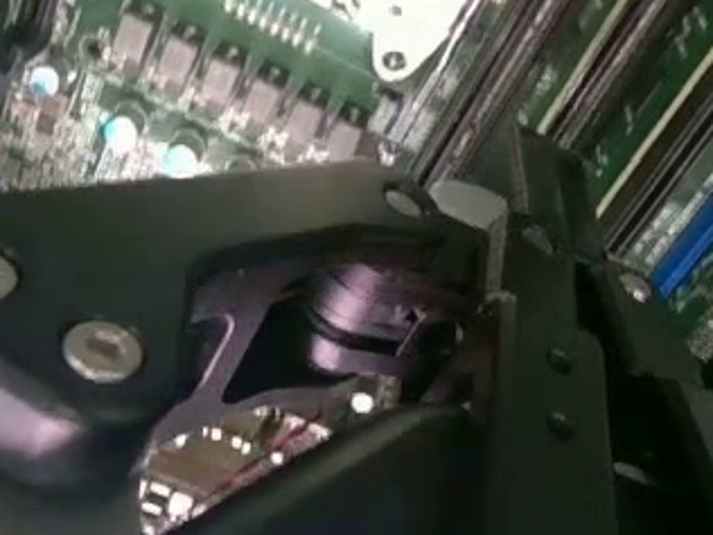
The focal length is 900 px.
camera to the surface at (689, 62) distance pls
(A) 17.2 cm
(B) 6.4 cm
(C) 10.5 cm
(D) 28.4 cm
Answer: A
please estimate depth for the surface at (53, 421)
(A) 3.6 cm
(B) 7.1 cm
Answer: B
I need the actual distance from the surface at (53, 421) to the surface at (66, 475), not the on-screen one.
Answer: 0.6 cm.
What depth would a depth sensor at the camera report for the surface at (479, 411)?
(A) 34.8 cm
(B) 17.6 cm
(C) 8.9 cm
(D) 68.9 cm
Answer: C
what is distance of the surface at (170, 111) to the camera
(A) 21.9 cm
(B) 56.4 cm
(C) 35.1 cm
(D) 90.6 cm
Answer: A
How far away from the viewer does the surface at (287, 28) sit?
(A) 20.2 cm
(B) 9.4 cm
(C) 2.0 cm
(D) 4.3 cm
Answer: A
